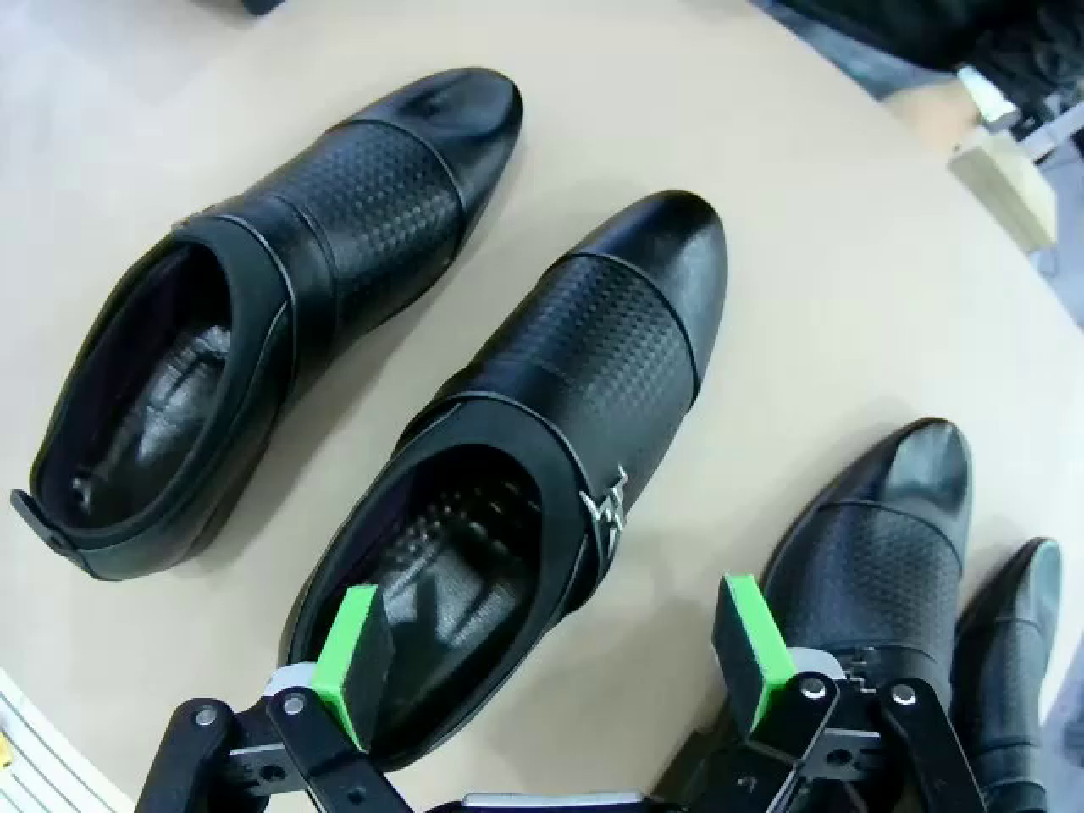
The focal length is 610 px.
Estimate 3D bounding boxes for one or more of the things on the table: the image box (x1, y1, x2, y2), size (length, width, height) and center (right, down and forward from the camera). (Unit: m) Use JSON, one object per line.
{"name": "black leather shoe", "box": [283, 191, 727, 769], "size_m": [0.243, 0.075, 0.097], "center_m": [0.007, 0.005, 0.218]}
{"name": "black leather shoe", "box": [12, 69, 522, 579], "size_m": [0.255, 0.073, 0.096], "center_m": [-0.089, -0.053, 0.215]}

